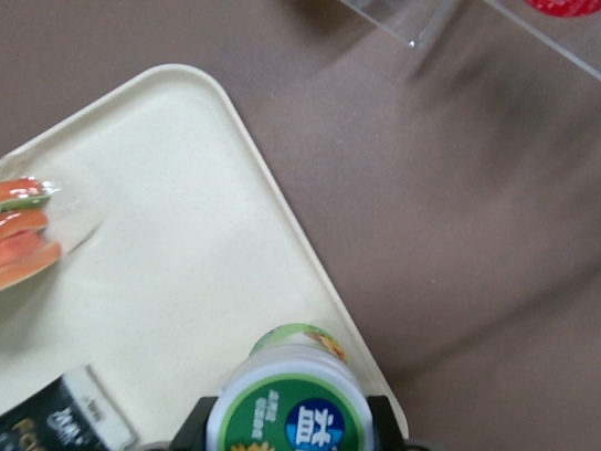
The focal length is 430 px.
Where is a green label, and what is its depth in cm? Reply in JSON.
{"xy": [291, 442], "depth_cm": 13.2}
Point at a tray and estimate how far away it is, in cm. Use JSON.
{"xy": [200, 260], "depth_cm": 24.8}
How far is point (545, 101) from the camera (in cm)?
23.7
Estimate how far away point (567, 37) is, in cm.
23.4
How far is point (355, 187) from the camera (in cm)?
24.4
